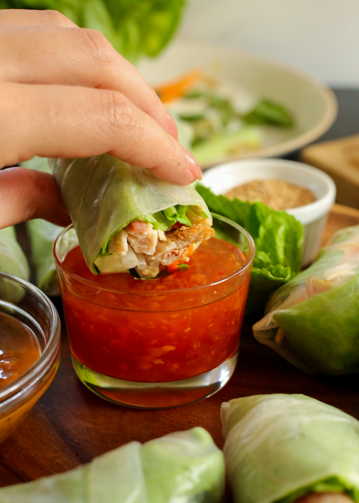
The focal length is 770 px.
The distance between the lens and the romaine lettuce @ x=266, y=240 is 34.6 cm.
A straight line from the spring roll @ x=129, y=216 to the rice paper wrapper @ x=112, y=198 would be 1.2 cm long.
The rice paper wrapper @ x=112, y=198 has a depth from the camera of 27.4 cm.
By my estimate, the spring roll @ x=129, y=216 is 26.7 cm from the camera.
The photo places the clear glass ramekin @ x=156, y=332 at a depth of 28.0 cm.
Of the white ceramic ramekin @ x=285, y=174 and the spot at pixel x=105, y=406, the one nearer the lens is the spot at pixel x=105, y=406.
